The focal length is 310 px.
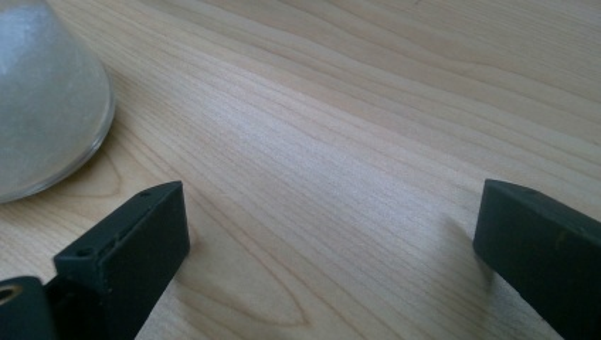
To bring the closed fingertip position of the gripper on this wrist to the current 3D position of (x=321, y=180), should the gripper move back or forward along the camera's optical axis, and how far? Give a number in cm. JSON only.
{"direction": "forward", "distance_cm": 2.6}

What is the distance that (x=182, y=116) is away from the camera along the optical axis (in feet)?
0.511

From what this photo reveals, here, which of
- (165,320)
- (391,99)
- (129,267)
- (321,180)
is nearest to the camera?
(129,267)

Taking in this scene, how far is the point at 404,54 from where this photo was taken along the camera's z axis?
0.177m

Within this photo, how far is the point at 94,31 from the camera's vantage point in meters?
0.188

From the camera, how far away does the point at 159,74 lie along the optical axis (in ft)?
0.558

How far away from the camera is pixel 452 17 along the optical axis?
0.193 metres

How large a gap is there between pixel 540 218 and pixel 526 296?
0.84 inches

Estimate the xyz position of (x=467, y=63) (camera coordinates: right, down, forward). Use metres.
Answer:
(0.094, -0.060, 0.173)

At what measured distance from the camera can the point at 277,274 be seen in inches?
4.70

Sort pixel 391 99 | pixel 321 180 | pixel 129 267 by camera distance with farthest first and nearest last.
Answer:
pixel 391 99 → pixel 321 180 → pixel 129 267

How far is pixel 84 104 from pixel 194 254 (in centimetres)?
7.8

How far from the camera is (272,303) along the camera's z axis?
4.51 inches

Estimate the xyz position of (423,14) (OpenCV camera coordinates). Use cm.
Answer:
(7.8, -9.8, 19.4)

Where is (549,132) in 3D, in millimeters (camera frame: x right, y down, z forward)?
(122, -19, 150)

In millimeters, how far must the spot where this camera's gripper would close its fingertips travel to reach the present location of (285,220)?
27

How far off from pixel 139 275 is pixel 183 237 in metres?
0.022

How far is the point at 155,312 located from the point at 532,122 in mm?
190

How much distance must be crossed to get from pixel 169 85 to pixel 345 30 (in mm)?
108

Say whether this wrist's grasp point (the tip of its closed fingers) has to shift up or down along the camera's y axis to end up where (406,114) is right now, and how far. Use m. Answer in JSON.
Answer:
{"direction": "up", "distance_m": 0.035}

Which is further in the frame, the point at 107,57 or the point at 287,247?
the point at 107,57

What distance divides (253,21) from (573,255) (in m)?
0.189

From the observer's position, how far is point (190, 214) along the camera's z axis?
132 mm

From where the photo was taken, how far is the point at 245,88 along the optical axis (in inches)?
6.48

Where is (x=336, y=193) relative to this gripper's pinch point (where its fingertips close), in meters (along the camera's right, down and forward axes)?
(0.007, 0.004, 0.023)

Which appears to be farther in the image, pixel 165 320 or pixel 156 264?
pixel 165 320

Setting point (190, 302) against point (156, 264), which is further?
point (190, 302)
